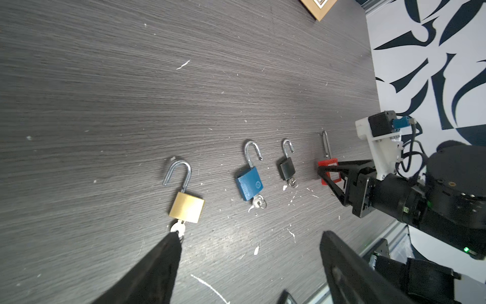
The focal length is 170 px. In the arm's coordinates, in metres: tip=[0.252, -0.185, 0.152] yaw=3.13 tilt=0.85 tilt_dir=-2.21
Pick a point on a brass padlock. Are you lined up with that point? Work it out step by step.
Brass padlock: pixel (186, 208)
Spot straight below the gripper: (185, 210)
Gap right in the image ~ 0.001 m
Gap up in the image ~ 0.002 m
Image right, in the arm's axes = (cos(yaw), sin(yaw)) = (cos(3.13), sin(3.13)) = (-1.000, 0.012)
Image up, in the arm's axes = (-sin(yaw), cos(yaw)) = (-0.012, -1.000)
Move = gap right * image right + gap up * image up = 0.001 * (-1.000, 0.012) + 0.002 * (-0.012, -1.000) = (-0.001, -0.002) m
Target = tip + move = (0.252, -0.185) + (-0.001, -0.002) = (0.251, -0.187) m
Length of the move = sqrt((-0.001)**2 + (-0.002)**2) = 0.002 m
Lined up (within 0.02 m)? 0.002 < 0.02, so yes
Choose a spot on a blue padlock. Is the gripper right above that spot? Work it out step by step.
Blue padlock: pixel (248, 184)
Spot straight below the gripper: (185, 210)
Gap right in the image ~ 0.086 m
Gap up in the image ~ 0.026 m
Image right, in the arm's axes = (cos(yaw), sin(yaw)) = (cos(3.13), sin(3.13)) = (-1.000, 0.012)
Image up, in the arm's axes = (-sin(yaw), cos(yaw)) = (-0.012, -1.000)
Move = gap right * image right + gap up * image up = 0.086 * (-1.000, 0.012) + 0.026 * (-0.012, -1.000) = (-0.086, -0.025) m
Target = tip + move = (0.252, -0.185) + (-0.086, -0.025) = (0.166, -0.210) m
Length of the move = sqrt((-0.086)**2 + (-0.025)**2) = 0.090 m
Lined up (within 0.02 m)? 0.090 >= 0.02, so no
